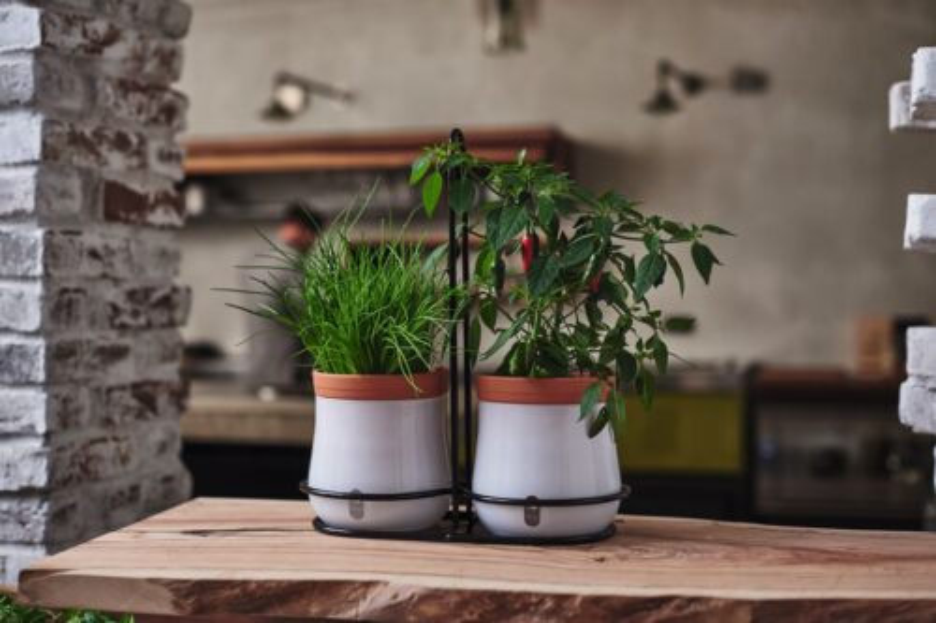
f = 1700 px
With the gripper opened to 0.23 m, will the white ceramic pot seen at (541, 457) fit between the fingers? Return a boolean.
true
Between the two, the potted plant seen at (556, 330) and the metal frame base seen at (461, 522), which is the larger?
the potted plant
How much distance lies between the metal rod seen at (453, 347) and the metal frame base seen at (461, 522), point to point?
0.16 m
